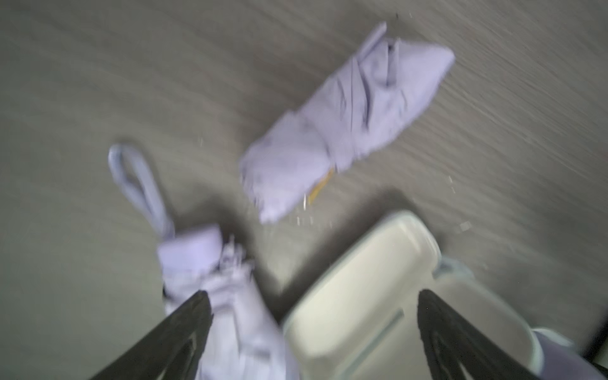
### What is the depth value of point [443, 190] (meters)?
0.220

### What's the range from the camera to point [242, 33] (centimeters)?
16.8

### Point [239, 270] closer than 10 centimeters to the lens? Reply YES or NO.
NO

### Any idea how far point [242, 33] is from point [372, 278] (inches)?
9.3

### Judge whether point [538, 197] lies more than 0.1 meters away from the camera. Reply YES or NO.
YES

